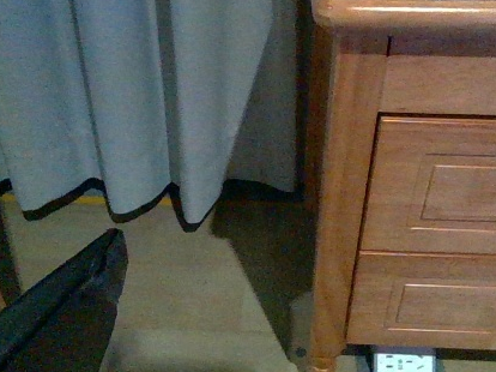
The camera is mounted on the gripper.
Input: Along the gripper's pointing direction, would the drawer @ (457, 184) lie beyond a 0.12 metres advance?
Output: yes
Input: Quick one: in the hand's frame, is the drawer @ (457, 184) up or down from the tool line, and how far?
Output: Move 0.153 metres down.
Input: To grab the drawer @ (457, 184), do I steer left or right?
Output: It's right for the drawer @ (457, 184).
